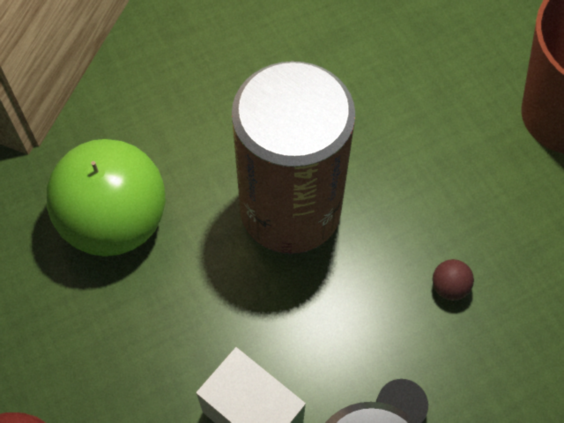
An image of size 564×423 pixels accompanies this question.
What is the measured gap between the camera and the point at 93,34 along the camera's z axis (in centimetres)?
61.4

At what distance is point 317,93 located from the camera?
0.468 metres

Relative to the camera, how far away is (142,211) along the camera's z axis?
1.697ft

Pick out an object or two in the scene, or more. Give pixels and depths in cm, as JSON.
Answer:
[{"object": "can", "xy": [292, 154], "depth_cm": 45.2}, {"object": "block", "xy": [248, 395], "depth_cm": 47.4}]

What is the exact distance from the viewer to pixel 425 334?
1.761 feet

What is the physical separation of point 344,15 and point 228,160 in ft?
0.485

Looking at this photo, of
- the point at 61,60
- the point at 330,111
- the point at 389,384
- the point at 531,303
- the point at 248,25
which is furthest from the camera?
the point at 248,25

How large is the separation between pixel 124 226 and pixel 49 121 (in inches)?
4.99

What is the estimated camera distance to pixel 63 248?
0.561 m

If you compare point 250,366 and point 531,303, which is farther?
point 531,303

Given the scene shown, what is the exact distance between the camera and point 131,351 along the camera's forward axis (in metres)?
0.531

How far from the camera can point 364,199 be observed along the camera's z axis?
0.578m

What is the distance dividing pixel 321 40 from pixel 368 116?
0.072m

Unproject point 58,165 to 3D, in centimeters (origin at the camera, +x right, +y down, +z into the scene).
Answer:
(-13.4, -2.8, 52.5)

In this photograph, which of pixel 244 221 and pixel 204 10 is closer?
pixel 244 221

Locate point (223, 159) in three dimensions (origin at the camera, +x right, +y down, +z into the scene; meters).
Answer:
(-0.040, -0.035, 0.590)

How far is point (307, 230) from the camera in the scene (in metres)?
0.528

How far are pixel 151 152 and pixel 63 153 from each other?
2.32 inches
